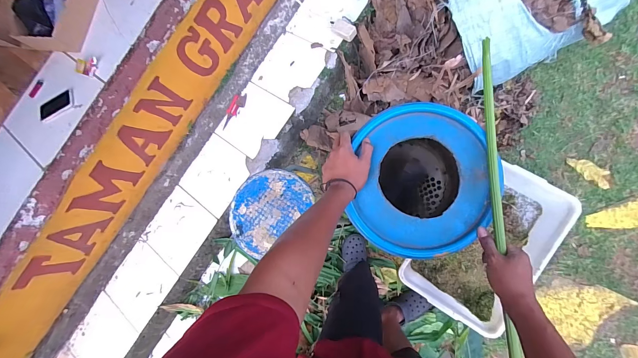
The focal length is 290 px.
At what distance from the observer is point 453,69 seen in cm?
111.2

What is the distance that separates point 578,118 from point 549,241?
1.895 feet

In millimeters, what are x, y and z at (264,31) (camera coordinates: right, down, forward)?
(-282, -765, 1497)

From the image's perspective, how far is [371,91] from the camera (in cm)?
130.9

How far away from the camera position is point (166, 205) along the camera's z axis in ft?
4.739

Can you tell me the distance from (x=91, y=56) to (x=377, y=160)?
130.7cm

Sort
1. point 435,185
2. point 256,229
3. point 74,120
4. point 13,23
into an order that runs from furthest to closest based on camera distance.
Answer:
point 13,23 → point 74,120 → point 256,229 → point 435,185

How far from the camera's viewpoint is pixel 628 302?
3.954ft

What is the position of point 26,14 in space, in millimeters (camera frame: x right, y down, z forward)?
(-1334, -751, 1320)

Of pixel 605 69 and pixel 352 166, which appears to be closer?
pixel 352 166

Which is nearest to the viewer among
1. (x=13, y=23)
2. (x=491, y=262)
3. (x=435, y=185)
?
(x=491, y=262)

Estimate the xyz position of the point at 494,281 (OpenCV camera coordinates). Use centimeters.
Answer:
(29.1, 17.0, 48.3)

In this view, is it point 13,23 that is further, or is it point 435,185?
point 13,23

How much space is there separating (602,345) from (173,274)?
1.869m

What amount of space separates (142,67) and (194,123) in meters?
0.379

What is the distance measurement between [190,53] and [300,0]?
0.633 metres

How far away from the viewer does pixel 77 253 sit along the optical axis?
52.86 inches

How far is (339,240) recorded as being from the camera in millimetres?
1397

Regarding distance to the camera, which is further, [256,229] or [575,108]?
[575,108]

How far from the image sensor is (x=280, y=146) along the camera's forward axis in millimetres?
1370

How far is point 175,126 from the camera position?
1.399 metres

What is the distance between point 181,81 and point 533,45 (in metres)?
1.417

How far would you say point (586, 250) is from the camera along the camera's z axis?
4.082ft
